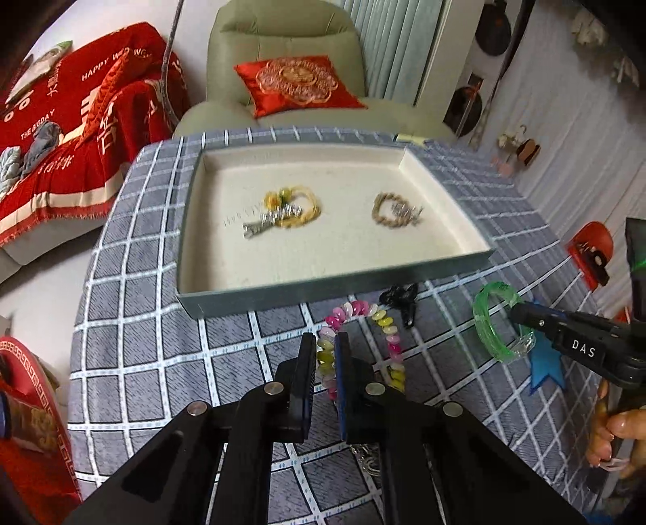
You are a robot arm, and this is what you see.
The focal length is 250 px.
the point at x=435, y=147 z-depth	45.8 cm
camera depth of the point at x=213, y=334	16.4 cm
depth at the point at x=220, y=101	63.3 cm
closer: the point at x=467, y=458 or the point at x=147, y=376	the point at x=467, y=458
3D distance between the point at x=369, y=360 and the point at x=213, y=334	11.5 cm
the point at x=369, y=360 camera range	17.1 cm
